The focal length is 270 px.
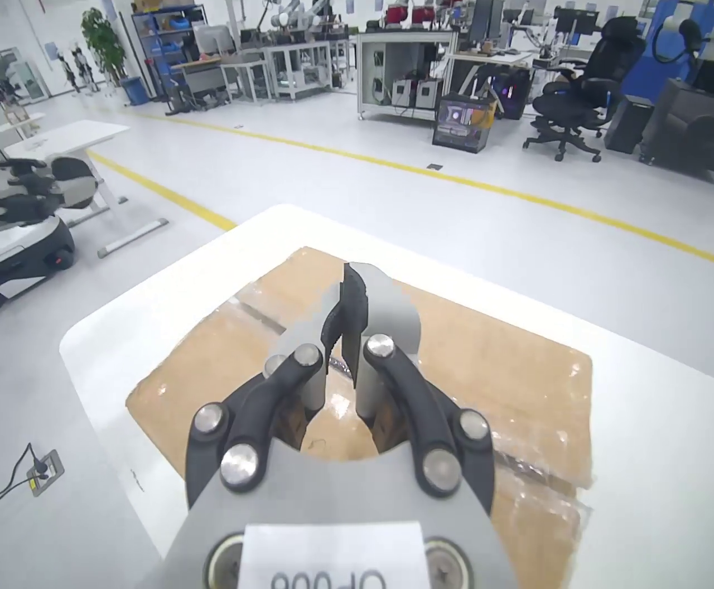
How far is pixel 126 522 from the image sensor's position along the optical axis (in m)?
0.72

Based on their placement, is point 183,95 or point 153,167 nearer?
point 153,167

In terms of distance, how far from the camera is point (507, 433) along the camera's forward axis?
6.96 inches

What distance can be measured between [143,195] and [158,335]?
236.8 centimetres

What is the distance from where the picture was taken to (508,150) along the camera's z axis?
8.020ft

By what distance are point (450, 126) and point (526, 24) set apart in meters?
3.75

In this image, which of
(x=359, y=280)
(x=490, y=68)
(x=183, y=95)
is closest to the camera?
(x=359, y=280)

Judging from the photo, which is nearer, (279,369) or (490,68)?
(279,369)

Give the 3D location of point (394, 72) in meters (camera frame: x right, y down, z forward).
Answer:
(0.526, -2.419, 2.895)

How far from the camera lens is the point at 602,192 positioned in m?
1.88

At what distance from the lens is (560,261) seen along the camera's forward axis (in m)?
1.40

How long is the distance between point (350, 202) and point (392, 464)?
1.98 meters

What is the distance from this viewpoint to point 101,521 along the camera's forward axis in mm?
718

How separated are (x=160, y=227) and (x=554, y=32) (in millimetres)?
5636

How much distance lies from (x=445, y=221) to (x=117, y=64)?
20.009 feet

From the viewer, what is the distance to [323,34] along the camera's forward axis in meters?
4.06

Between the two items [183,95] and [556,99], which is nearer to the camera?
[556,99]

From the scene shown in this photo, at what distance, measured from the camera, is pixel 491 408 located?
18.9 centimetres

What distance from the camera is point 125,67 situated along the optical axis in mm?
4170

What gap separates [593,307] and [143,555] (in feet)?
6.25

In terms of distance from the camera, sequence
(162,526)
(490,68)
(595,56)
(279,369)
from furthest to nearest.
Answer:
1. (490,68)
2. (595,56)
3. (162,526)
4. (279,369)

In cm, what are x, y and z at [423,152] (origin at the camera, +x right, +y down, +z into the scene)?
(71.2, -125.8, 246.5)

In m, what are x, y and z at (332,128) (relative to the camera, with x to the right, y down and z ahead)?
(-0.184, -1.858, 3.084)
